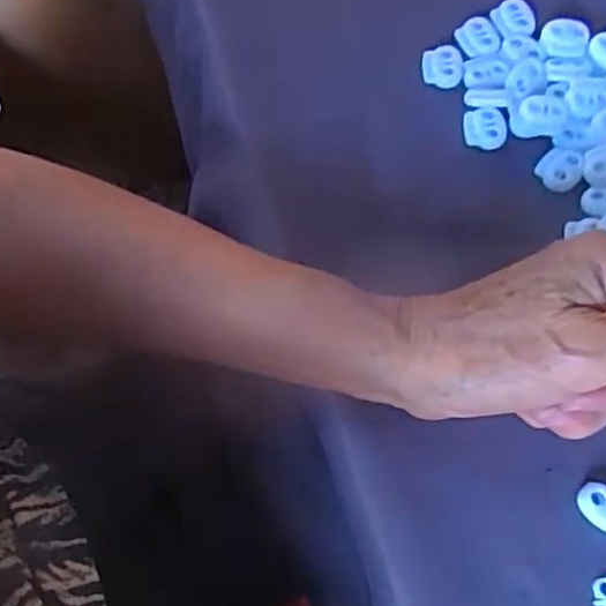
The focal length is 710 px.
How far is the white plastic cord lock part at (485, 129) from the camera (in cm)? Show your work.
Edges: (462, 129), (508, 129)
Real span ≈ 2.2 cm
Span in pixels = 508 - 462 = 46 px
Depth = focal length * real span / span in pixels = 710 * 2.2 / 46 = 34.0 cm
